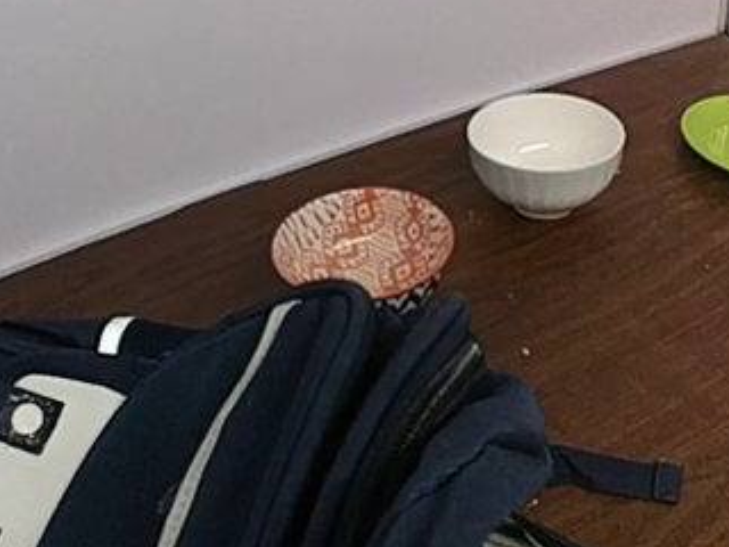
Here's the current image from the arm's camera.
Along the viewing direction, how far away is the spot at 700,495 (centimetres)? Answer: Approximately 37.8 cm.
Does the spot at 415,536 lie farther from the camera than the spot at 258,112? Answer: no
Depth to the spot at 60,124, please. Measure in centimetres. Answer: Somewhere near 58.2 cm.
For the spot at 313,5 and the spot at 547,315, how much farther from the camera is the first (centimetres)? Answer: My estimate is 12.6 cm.
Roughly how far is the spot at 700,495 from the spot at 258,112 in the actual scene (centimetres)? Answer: ~47.4 cm
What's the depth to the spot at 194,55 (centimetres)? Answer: Somewhere near 60.5 cm.
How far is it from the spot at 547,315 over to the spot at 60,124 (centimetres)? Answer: Best guess: 40.6 cm.
